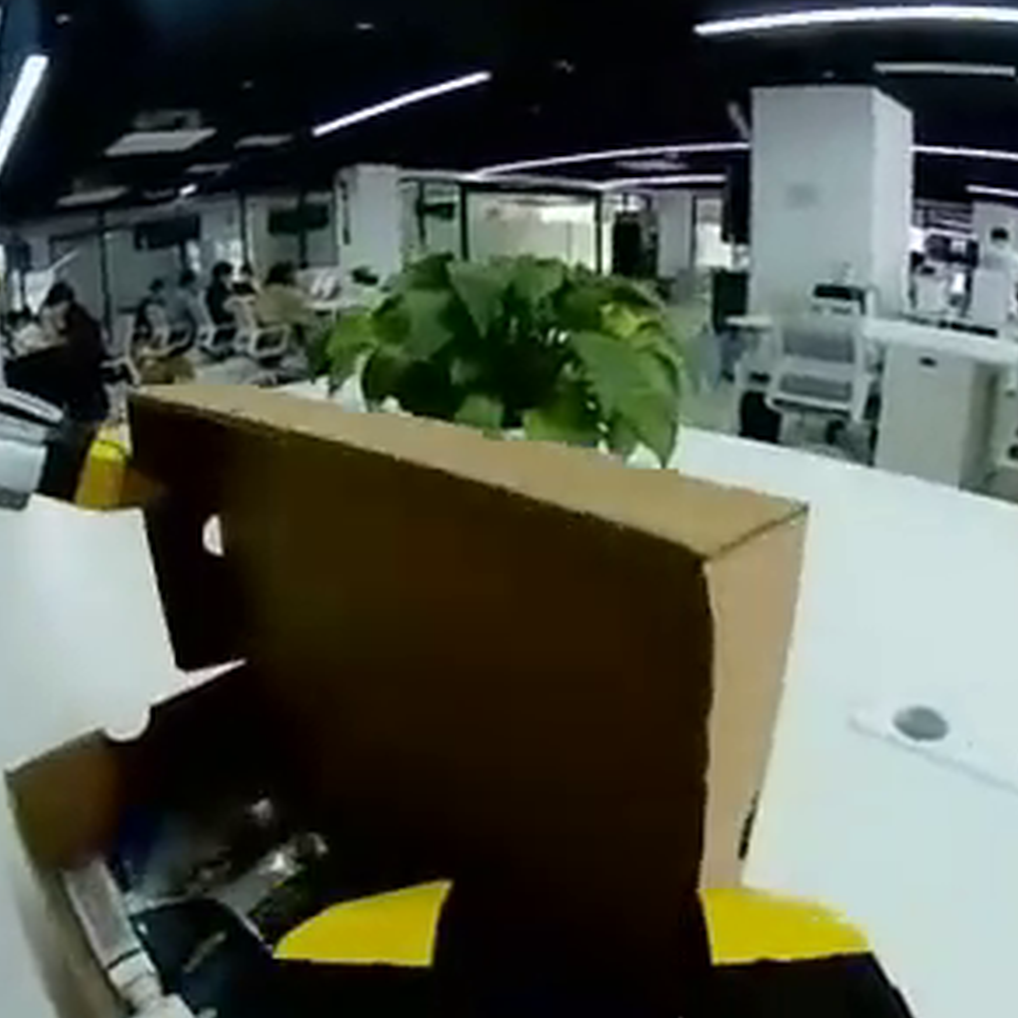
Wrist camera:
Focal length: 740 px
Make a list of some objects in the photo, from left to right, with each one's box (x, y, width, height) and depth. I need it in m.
1. white office chair: [227, 294, 67, 77]; 5.424 m
2. green potted plant: [322, 255, 364, 207]; 0.631 m
3. white pillar: [332, 164, 74, 119]; 5.910 m
4. white pillar: [651, 189, 45, 94]; 5.732 m
5. white pillar: [749, 84, 164, 227]; 4.749 m
6. white office chair: [766, 311, 109, 116]; 3.092 m

